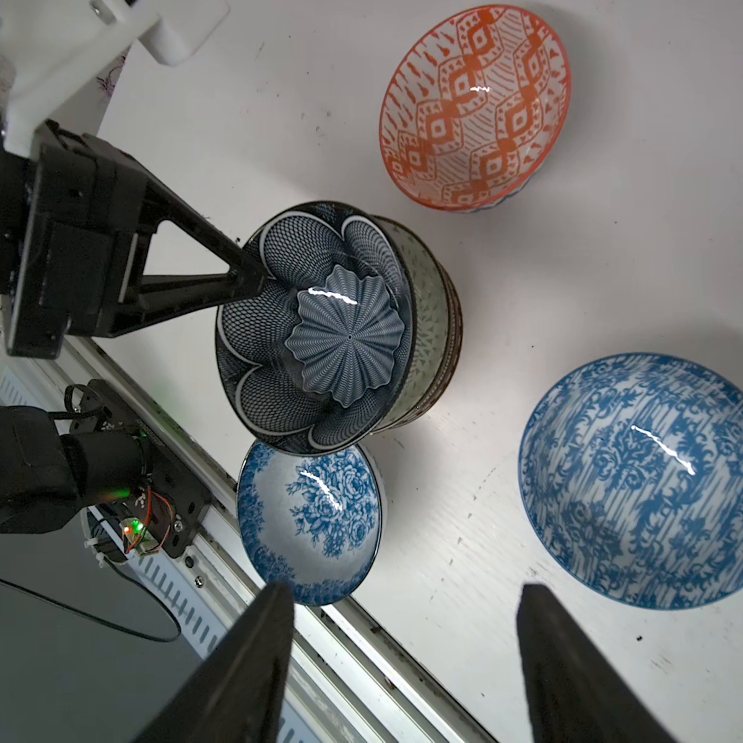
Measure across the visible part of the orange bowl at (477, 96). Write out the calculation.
Physical size ~ 10.9 cm
Edge pixels: (402, 60), (546, 154)
Size in pixels = sqrt((546 - 402)**2 + (154 - 60)**2) = 172 px
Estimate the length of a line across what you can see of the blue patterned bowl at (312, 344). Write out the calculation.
Physical size ~ 11.6 cm
Edge pixels: (271, 445), (364, 214)
Size in pixels = sqrt((364 - 271)**2 + (445 - 214)**2) = 249 px
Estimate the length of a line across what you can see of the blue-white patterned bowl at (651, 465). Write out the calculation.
Physical size ~ 11.5 cm
Edge pixels: (566, 569), (742, 393)
Size in pixels = sqrt((742 - 566)**2 + (569 - 393)**2) = 249 px
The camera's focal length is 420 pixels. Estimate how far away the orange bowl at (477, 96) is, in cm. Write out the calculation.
Distance from the camera = focal length * physical size / size in pixels = 420 * 10.9 / 172 = 26.6 cm
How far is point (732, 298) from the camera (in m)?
0.242
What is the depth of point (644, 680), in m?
0.249
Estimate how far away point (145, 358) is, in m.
0.427
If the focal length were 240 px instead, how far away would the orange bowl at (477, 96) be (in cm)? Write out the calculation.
Distance from the camera = focal length * physical size / size in pixels = 240 * 10.9 / 172 = 15.2 cm
